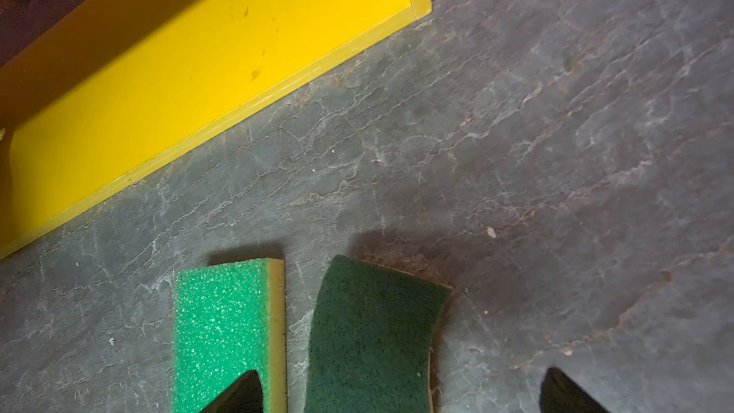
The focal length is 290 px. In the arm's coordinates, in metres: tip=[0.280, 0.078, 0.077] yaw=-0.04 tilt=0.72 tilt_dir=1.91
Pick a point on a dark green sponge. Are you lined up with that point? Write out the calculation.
Dark green sponge: at (369, 375)
Spot straight below the gripper: (422, 356)
Offset right in the picture ~ -0.026 m
Offset up in the picture ~ -0.008 m
Picture right, in the arm's axes = (cos(yaw), sin(yaw)) = (cos(-0.04), sin(-0.04)) = (0.999, -0.040)
Picture up, in the arm's axes = (-sin(yaw), cos(yaw)) = (0.040, 0.999)
Move = offset right * picture right + offset up * picture up = -0.026 * (0.999, -0.040) + (-0.008) * (0.040, 0.999) = (-0.026, -0.007) m
Goal = tip + move = (0.280, 0.078) + (-0.026, -0.007) = (0.254, 0.071) m
Length of the move = sqrt((-0.026)**2 + (-0.007)**2) = 0.027 m
Lined up (within 0.02 m)? 0.027 >= 0.02, so no
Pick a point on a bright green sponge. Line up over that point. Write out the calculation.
Bright green sponge: at (223, 330)
Spot straight below the gripper: (422, 356)
Offset right in the picture ~ -0.121 m
Offset up in the picture ~ 0.007 m
Picture right, in the arm's axes = (cos(yaw), sin(yaw)) = (cos(-0.04), sin(-0.04)) = (0.999, -0.040)
Picture up, in the arm's axes = (-sin(yaw), cos(yaw)) = (0.040, 0.999)
Move = offset right * picture right + offset up * picture up = -0.121 * (0.999, -0.040) + 0.007 * (0.040, 0.999) = (-0.121, 0.012) m
Goal = tip + move = (0.280, 0.078) + (-0.121, 0.012) = (0.159, 0.090) m
Length of the move = sqrt((-0.121)**2 + 0.012**2) = 0.122 m
Lined up before the move (within 0.02 m)? 0.122 >= 0.02, so no
